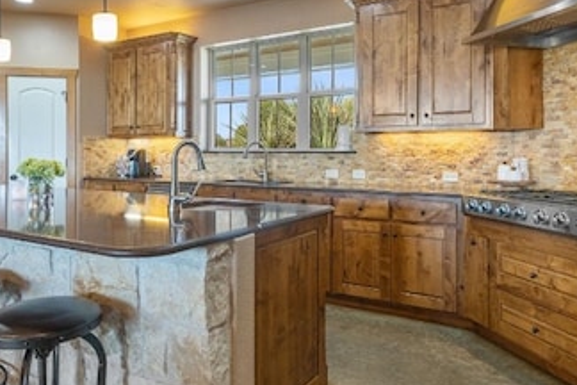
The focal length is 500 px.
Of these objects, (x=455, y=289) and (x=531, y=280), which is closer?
(x=531, y=280)

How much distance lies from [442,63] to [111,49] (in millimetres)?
4043

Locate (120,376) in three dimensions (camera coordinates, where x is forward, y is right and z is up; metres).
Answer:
(1.96, -0.67, -0.73)

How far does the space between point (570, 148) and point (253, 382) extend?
2.85 meters

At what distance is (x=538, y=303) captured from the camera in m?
2.99

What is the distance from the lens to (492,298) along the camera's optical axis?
11.2 ft

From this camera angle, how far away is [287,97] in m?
5.28

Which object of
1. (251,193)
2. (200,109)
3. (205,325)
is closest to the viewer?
(205,325)

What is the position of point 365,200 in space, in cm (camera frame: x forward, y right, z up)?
(409, 61, -6)

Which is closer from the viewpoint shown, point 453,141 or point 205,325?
point 205,325

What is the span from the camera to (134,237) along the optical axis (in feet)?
5.33

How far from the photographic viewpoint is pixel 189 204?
9.47 feet

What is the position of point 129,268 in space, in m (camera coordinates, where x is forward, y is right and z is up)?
(1.93, -0.63, -0.30)

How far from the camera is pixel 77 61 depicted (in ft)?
19.0

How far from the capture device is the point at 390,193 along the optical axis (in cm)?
402

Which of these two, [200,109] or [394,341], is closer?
[394,341]

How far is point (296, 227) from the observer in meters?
2.35

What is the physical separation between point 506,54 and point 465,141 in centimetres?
83

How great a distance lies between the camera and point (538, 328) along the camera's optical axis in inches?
118

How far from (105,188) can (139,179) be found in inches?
17.3

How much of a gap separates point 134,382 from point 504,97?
318 cm

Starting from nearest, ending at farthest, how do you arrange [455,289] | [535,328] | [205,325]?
[205,325] < [535,328] < [455,289]

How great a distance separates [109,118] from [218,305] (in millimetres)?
4959
